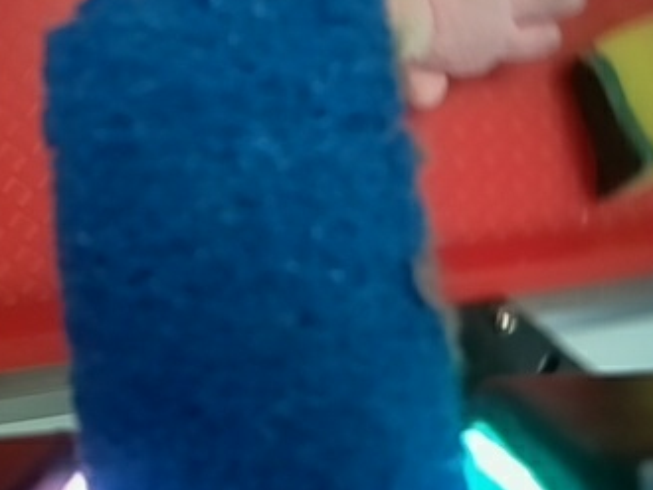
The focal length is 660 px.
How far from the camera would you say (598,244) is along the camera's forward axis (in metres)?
0.26

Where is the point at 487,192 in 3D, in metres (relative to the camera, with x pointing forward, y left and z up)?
(0.246, -0.060, 0.020)

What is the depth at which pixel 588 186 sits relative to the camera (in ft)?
0.84

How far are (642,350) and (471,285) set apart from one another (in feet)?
0.31

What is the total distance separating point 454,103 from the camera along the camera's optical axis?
0.777 ft

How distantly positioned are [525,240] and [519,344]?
0.135 feet

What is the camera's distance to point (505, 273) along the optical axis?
9.55 inches

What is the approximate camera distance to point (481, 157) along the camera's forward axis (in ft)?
0.80

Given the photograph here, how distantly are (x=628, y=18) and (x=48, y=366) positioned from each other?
0.25 m

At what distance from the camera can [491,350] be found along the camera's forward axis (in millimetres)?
235

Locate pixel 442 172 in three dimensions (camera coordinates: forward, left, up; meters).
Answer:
(0.241, -0.042, 0.026)

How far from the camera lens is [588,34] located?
0.24 meters

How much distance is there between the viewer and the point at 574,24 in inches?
9.52
